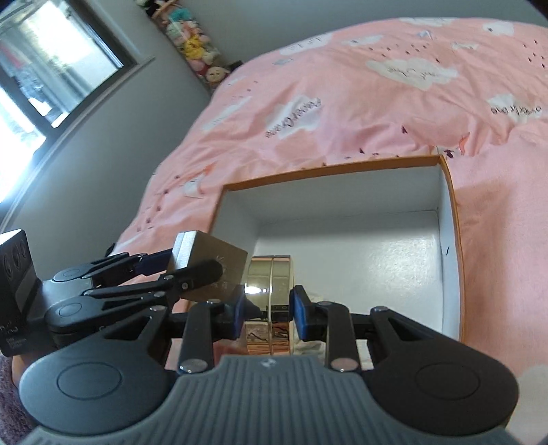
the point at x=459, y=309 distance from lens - 16.3 cm
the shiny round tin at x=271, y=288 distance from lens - 13.1 cm
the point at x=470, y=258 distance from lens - 21.2 cm
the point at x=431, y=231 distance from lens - 29.7 cm
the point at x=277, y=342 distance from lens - 12.7 cm
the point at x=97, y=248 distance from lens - 122.9 cm
